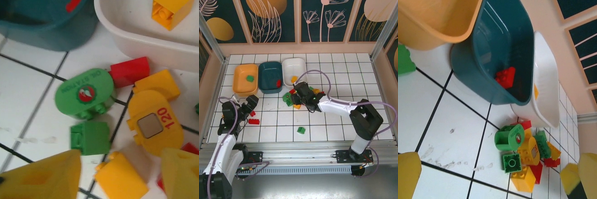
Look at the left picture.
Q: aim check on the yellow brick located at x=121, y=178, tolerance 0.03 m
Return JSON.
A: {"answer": false}
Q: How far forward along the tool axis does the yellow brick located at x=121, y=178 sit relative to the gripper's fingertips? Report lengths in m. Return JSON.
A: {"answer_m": 0.035}
